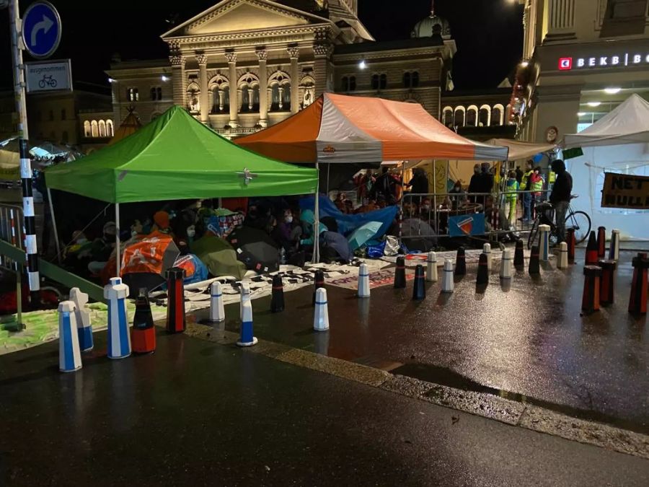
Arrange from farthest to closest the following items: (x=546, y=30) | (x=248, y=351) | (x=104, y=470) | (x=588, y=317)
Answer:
(x=546, y=30), (x=588, y=317), (x=248, y=351), (x=104, y=470)

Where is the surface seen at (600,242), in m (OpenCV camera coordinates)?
(6.32, -0.03, 11.65)

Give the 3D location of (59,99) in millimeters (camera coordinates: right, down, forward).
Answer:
(-37411, -20258, 71812)

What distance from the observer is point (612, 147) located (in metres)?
13.9

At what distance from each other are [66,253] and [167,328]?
16.7 feet

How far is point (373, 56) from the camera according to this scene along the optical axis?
58719mm

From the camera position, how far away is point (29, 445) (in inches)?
147

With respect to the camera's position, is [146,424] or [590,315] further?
[590,315]

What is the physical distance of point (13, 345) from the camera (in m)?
5.84

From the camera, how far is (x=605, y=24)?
19.4 m

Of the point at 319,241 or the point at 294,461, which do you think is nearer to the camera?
the point at 294,461

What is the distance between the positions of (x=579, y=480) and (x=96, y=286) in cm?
585

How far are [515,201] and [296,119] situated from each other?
8.05m

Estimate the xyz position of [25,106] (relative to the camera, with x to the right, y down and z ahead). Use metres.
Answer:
(-4.11, -1.89, 7.00)

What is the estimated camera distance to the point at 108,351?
5449mm

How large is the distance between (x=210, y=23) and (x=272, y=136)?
5646cm

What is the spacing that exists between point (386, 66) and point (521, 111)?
102ft

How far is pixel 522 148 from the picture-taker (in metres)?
18.7

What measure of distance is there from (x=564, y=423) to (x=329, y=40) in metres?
60.9

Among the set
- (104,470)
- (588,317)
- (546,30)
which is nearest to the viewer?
(104,470)

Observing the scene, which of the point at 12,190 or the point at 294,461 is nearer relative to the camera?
the point at 294,461

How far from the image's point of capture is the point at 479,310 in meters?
7.46

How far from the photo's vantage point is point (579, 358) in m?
5.50
